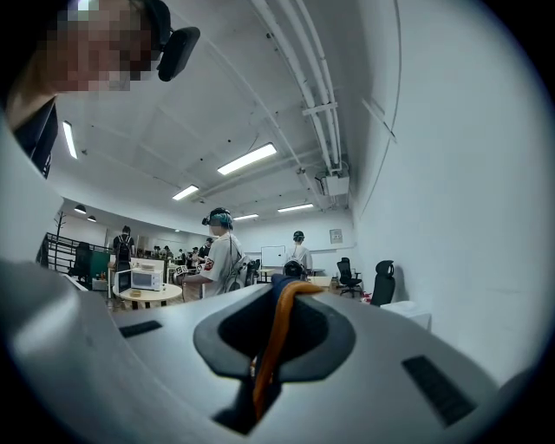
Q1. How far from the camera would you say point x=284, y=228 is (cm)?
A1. about 575.1 centimeters

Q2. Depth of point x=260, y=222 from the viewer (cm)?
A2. about 630.3 centimeters

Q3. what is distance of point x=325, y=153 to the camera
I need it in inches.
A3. about 70.6 inches

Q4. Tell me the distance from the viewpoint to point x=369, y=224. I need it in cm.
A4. about 216.1 centimeters

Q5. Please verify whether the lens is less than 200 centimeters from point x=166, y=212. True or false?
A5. false

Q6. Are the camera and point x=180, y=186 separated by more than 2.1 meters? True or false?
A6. true

